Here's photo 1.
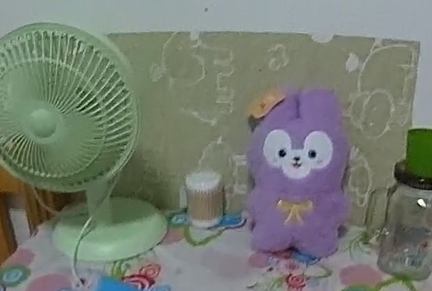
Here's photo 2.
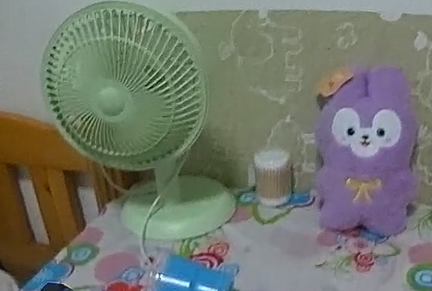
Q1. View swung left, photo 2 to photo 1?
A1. no

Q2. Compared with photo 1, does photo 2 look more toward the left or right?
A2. left

